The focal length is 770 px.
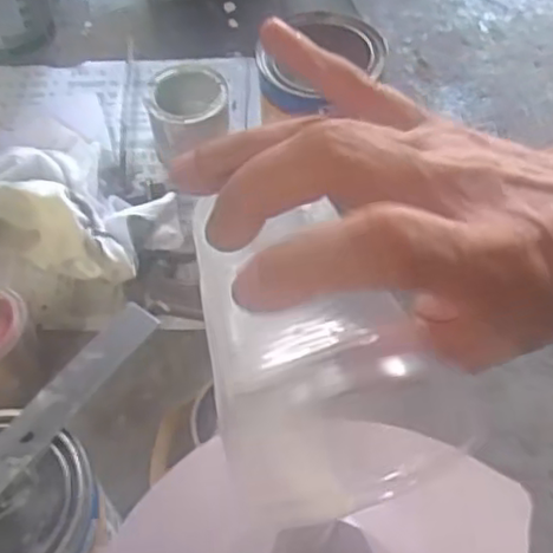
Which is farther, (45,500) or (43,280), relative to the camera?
(43,280)

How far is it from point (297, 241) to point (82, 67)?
662 mm

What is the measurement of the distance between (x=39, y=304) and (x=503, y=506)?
19.73 inches

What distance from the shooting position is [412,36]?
2.710 feet

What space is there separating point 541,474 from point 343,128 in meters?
0.449

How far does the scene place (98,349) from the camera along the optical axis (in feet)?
1.499

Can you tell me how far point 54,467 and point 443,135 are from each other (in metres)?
0.287

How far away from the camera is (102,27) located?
0.825 metres

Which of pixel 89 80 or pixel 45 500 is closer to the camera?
pixel 45 500

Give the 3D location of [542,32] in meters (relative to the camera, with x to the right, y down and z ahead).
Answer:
(0.300, -0.275, 0.843)

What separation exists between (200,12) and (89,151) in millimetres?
259

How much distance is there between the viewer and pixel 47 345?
0.617 meters

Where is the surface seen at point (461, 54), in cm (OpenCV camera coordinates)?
(20.1, -24.1, 81.5)

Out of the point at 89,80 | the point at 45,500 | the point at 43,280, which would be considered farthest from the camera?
the point at 89,80

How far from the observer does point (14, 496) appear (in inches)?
16.12

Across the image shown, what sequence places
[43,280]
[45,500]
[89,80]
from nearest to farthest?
[45,500]
[43,280]
[89,80]

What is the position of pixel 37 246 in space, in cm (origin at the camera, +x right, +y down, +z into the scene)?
(-19.5, -2.5, 62.1)

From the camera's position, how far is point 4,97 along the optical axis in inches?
30.58

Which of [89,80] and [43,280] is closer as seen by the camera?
[43,280]

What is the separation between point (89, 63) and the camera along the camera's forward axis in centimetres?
79.4

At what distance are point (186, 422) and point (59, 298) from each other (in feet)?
0.541

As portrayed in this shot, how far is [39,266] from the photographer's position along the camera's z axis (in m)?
0.633

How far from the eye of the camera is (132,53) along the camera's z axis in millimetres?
806
